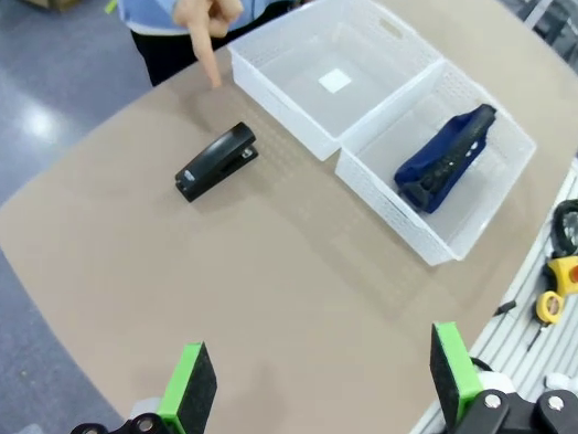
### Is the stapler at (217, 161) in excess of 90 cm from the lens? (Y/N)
N.

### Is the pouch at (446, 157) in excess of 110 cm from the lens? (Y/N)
N.

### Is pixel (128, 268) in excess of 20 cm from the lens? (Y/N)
Y.

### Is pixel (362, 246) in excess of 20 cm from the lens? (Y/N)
Y.

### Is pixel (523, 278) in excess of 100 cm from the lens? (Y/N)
N.

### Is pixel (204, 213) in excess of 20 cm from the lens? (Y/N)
Y.

